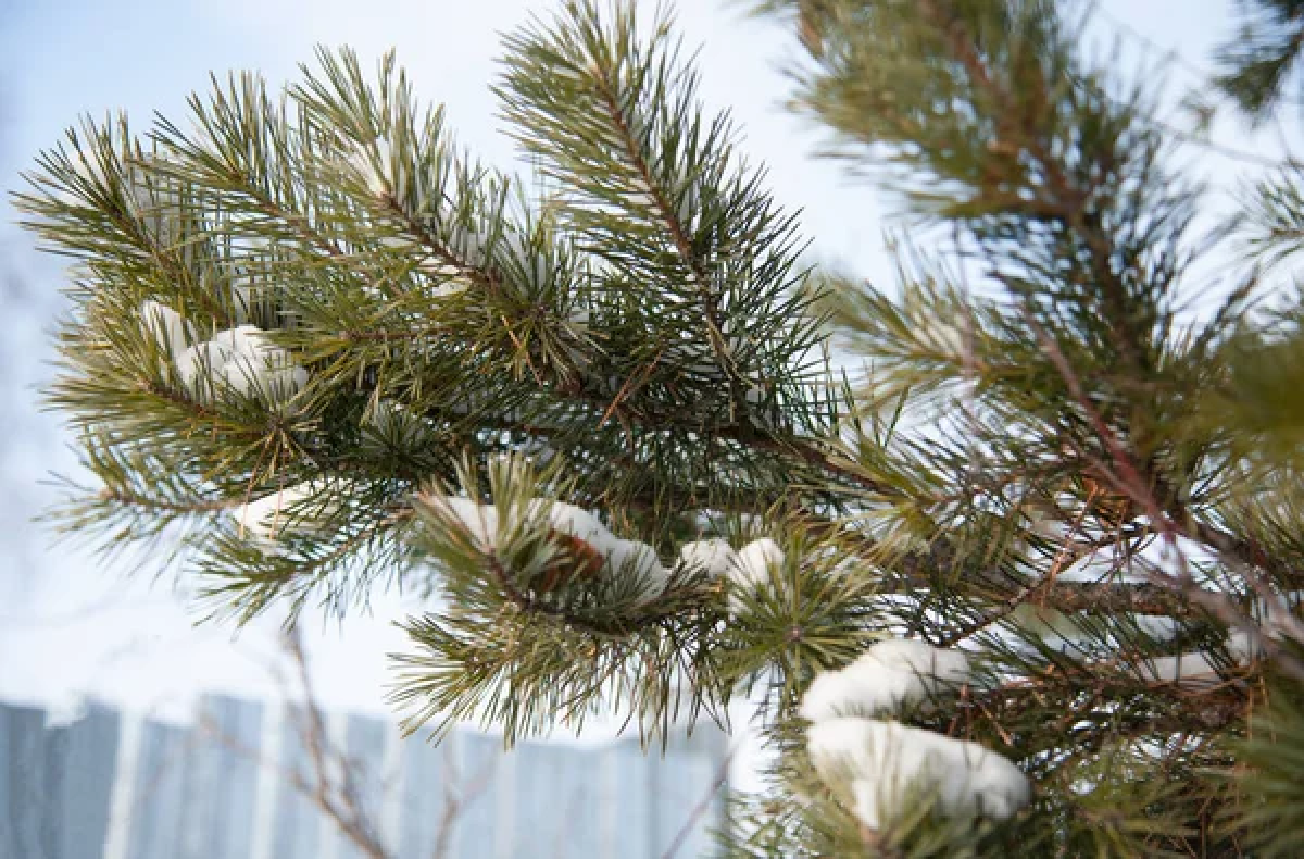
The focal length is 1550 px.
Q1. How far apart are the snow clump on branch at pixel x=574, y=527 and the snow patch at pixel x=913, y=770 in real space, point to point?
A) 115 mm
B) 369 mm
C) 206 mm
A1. C)

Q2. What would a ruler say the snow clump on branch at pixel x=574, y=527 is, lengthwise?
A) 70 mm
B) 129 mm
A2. B)

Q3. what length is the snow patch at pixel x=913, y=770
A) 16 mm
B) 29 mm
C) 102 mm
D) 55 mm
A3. C)

